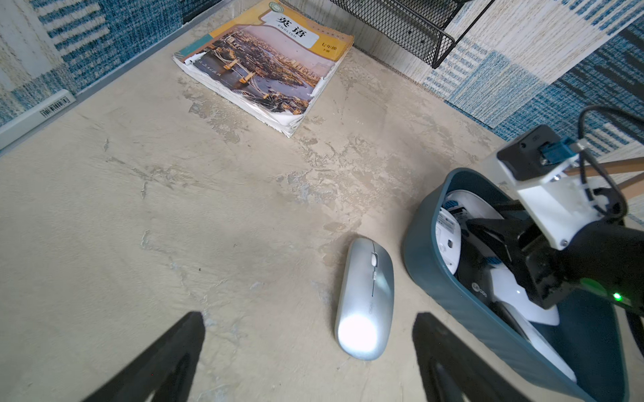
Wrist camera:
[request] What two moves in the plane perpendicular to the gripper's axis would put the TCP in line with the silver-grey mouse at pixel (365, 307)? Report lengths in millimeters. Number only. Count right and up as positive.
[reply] [51, -96]
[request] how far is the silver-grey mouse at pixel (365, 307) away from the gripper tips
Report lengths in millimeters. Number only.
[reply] 136
